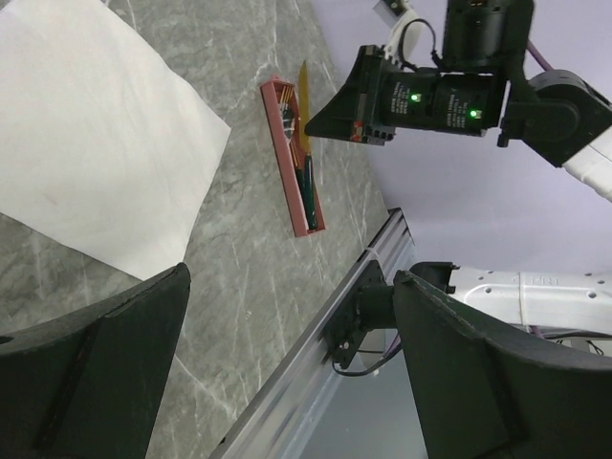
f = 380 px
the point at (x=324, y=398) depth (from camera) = 47.9 cm
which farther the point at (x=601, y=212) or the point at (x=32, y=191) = The point at (x=601, y=212)
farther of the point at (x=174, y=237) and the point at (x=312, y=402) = The point at (x=312, y=402)
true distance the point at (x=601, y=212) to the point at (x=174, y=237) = 68.1 cm
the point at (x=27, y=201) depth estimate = 25.4 cm
